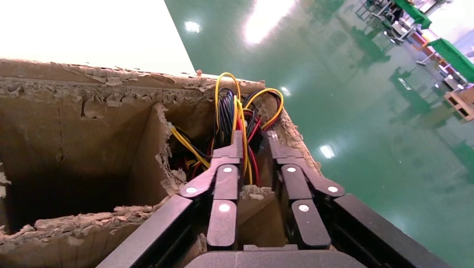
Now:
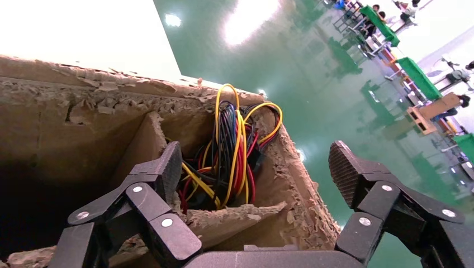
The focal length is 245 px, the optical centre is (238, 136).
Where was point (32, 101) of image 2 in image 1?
[51, 98]
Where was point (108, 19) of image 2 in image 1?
[126, 30]
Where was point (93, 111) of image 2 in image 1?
[103, 105]
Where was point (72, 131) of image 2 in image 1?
[88, 125]
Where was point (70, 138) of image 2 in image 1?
[87, 131]
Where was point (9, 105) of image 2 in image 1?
[33, 103]
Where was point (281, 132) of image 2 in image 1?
[282, 116]
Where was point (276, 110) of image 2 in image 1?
[277, 95]
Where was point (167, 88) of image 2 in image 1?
[167, 80]
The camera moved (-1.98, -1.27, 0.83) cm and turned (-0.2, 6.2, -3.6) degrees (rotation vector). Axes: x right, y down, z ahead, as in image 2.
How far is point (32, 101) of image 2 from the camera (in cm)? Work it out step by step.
In image 1: (51, 98)
Lens distortion: small
Corrected for the turn = (51, 98) rotated by (0.2, -6.2, 3.6) degrees = (8, 80)
Parallax in x = 8 - 32 = -24 px
Pixels from centre = 8 - 238 = -230 px
Depth = (focal length * move right - pixels from centre * move ahead) / parallax = (245 * (-1.98) - (-230) * 0.83) / (-24) = (-485.1 - (-190.9)) / (-24) = -294.2 / (-24) = 12.3 cm
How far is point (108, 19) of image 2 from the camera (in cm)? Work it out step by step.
In image 1: (126, 30)
Lens distortion: small
Corrected for the turn = (126, 30) rotated by (0.2, -6.2, 3.6) degrees = (99, 15)
Parallax in x = 99 - 108 = -9 px, too small to triangulate
Depth ≈ 51.2 cm
